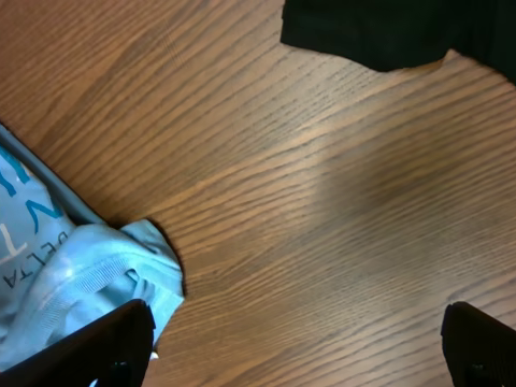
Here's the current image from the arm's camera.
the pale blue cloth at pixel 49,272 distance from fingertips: 29.2 cm
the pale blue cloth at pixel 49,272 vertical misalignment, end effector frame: down 11.4 cm
